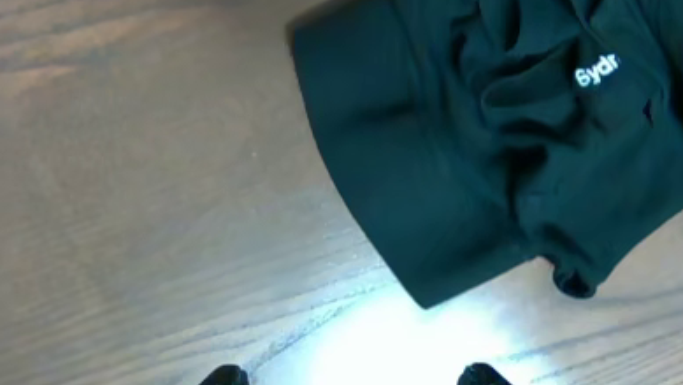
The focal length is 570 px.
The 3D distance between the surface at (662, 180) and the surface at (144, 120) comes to 29.7 centimeters.
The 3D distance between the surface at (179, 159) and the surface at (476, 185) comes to 16.6 centimeters.
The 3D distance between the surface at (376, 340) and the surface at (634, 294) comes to 15.6 centimeters.
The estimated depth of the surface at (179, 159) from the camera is 32.3 centimeters.
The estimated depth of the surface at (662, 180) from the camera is 32.2 centimeters.
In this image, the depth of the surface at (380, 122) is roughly 31.9 centimeters.
